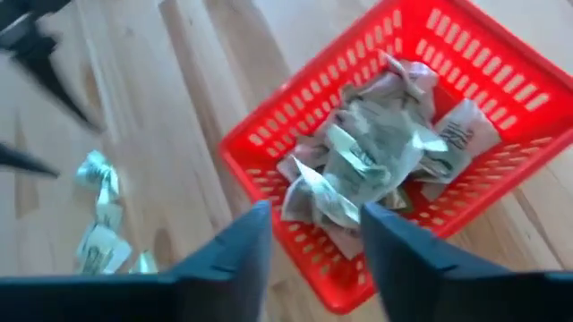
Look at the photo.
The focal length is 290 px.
> Compared with the red basket @ <309, 121>, is the spot at <142, 152> farther from the camera? Yes or no?
yes
> Compared with the spot at <542, 240>, is the spot at <67, 109> farther from the camera? Yes or no?
yes
> Compared with the spot at <209, 45>, is the spot at <498, 248> farther from the camera? Yes or no?
no
> Compared with the spot at <20, 235>, is the spot at <291, 256> farther from the camera? Yes or no?
no
